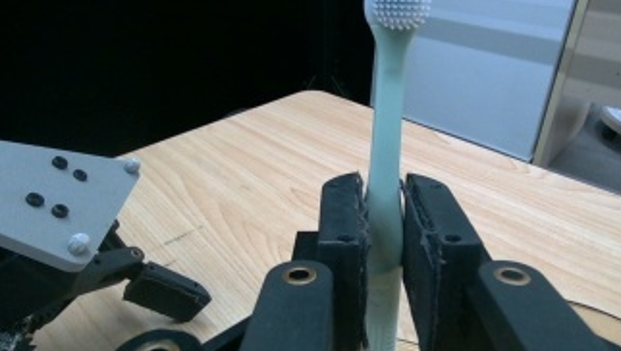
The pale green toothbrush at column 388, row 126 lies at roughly 9.5 cm from the camera.
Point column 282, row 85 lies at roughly 183.9 cm from the camera.
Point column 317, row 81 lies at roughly 159.7 cm from the camera.
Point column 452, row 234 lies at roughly 7.5 cm from the camera.
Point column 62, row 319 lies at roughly 25.2 cm from the camera.
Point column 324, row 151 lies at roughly 42.2 cm from the camera.
